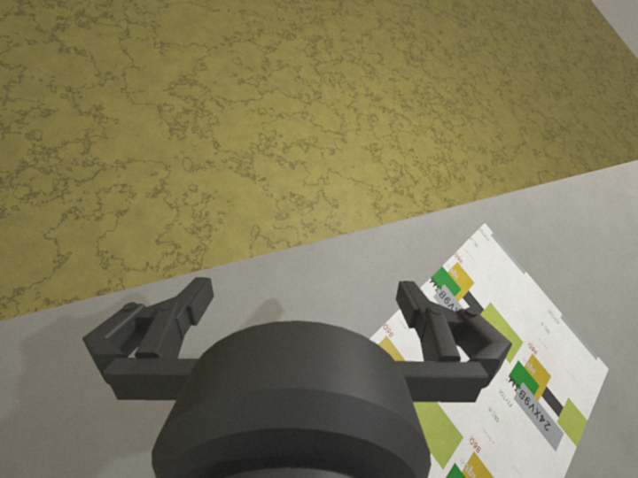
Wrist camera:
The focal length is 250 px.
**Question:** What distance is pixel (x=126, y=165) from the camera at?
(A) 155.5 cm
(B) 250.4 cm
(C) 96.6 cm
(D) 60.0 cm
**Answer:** C

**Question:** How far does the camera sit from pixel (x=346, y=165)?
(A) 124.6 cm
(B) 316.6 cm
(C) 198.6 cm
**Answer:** A

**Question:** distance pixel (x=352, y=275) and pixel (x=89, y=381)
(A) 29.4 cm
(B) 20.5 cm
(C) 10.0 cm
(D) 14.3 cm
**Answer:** B

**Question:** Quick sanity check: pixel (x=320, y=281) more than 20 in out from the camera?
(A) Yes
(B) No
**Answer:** B

